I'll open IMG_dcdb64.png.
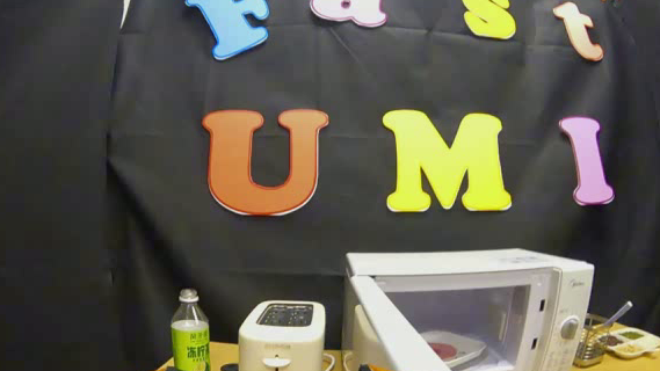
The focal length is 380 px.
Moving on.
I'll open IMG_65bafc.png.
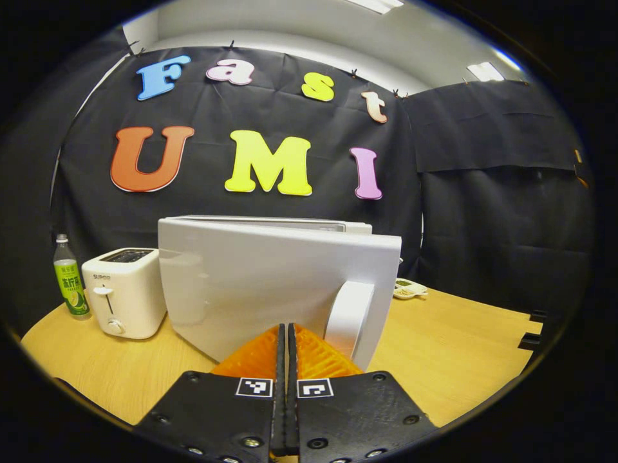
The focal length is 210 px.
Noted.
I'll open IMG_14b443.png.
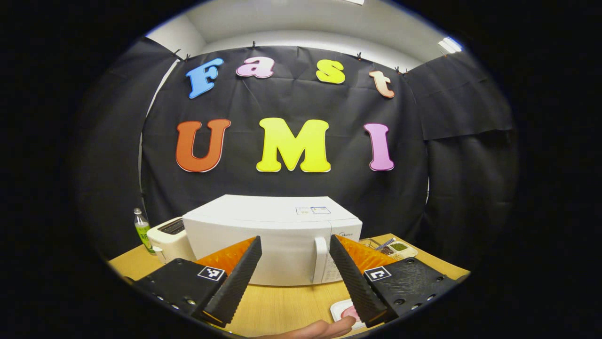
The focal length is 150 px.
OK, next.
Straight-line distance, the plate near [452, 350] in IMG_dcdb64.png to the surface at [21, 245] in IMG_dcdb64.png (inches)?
35.0
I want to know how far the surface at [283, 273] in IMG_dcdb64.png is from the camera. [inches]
33.5
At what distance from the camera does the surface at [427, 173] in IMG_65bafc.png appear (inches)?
41.5
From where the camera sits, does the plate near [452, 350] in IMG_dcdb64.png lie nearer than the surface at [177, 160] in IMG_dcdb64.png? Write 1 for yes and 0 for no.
1
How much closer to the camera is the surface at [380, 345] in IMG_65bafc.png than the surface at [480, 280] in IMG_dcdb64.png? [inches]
7.9
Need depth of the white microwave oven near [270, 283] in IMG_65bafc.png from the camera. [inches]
6.4
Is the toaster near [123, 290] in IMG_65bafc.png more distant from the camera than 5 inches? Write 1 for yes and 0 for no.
1
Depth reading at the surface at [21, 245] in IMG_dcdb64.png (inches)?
21.5
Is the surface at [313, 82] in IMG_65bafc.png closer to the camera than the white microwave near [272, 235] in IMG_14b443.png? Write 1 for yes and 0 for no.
0
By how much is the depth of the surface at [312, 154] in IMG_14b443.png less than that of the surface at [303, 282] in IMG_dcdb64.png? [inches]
6.2
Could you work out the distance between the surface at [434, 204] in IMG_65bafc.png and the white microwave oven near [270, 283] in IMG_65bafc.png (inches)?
46.6
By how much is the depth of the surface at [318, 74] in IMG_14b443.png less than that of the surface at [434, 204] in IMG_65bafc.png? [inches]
12.8
